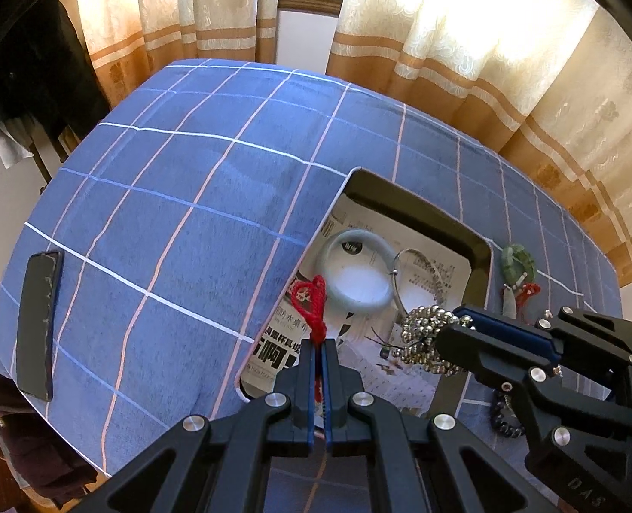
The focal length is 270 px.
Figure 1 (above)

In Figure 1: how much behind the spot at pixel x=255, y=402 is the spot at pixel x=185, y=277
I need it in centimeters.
12.6 cm.
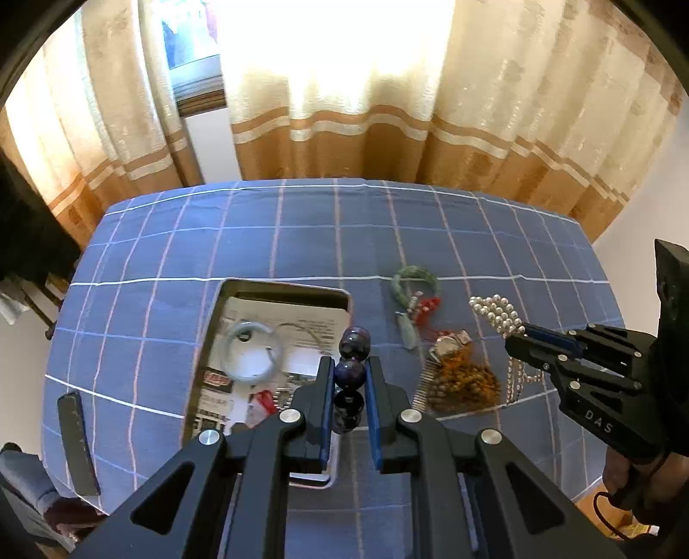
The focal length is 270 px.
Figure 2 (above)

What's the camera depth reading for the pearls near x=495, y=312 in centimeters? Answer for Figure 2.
17.7 cm.
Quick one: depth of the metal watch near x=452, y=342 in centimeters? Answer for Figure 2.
30.2 cm.
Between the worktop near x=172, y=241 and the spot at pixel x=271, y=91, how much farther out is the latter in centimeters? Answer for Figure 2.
18.7 cm.
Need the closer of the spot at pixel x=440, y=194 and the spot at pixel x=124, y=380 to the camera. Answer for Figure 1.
The spot at pixel x=124, y=380.
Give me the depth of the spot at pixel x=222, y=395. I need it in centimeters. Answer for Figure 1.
16.6 cm.
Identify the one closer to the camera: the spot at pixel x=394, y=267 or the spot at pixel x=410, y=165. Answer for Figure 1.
The spot at pixel x=394, y=267.
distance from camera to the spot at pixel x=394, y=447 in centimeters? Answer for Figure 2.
7.0 cm.
